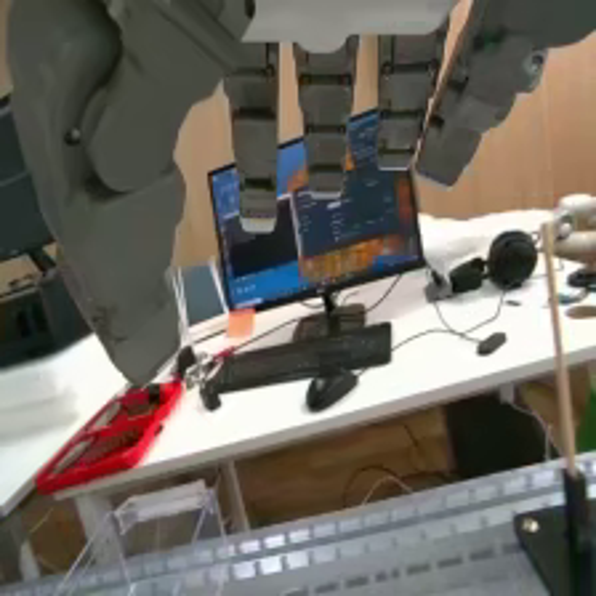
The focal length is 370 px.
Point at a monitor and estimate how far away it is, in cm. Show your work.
Pixel: (315, 246)
Opposite edges: (218, 239), (413, 185)
Size in pixels = √((413 − 218)² + (239 − 185)²) = 202 px
Real size ≈ 54.3 cm
Depth = focal length × real size ÷ size in pixels = 370 × 54.3 ÷ 202 = 99.5 cm
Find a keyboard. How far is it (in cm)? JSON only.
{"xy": [368, 347], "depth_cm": 78.9}
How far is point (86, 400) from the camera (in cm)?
100.2
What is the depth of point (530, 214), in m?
1.028
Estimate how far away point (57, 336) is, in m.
1.002
